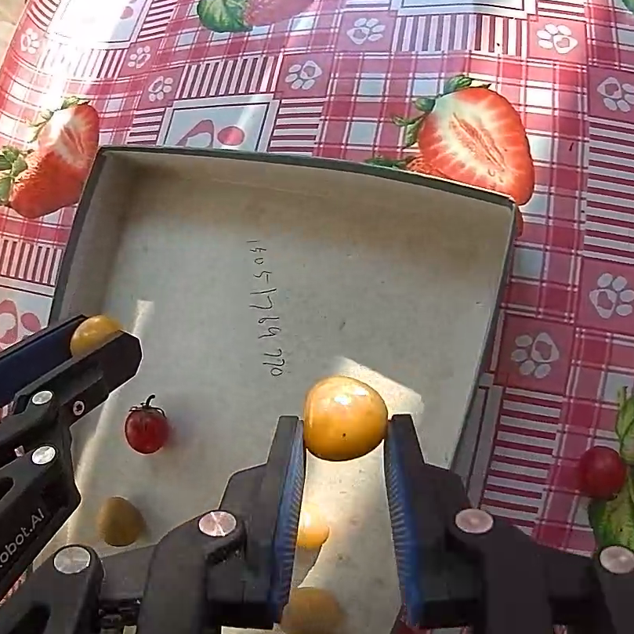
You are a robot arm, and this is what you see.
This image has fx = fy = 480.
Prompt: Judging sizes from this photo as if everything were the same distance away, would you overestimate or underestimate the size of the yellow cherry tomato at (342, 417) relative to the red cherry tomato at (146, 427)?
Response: overestimate

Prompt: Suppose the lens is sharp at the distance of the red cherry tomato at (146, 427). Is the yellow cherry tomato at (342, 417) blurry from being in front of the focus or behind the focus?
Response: in front of the focus

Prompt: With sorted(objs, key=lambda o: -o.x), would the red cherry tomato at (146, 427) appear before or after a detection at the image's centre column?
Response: after

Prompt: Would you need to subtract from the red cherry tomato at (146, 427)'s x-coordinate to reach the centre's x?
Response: no

